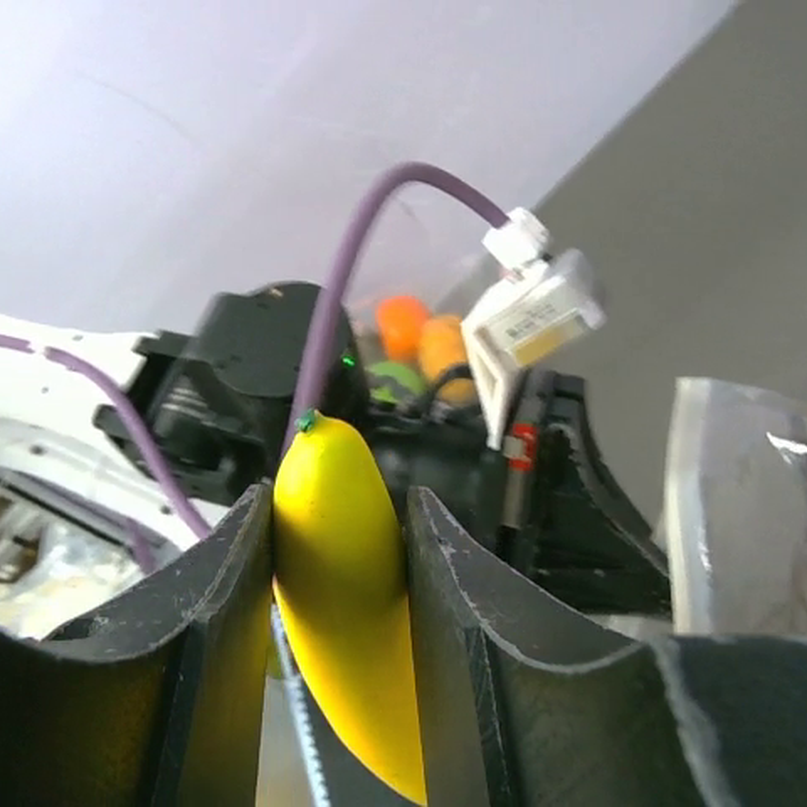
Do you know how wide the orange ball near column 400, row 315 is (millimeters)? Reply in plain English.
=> In reality, the orange ball near column 400, row 315 is 44 mm wide.
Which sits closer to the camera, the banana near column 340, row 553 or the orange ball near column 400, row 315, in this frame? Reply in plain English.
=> Comparing how far the banana near column 340, row 553 and the orange ball near column 400, row 315 are from the camera, the nearer is the banana.
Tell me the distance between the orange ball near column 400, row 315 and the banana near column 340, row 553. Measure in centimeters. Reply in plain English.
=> The actual distance between the orange ball near column 400, row 315 and the banana near column 340, row 553 is close to 56.5 cm.
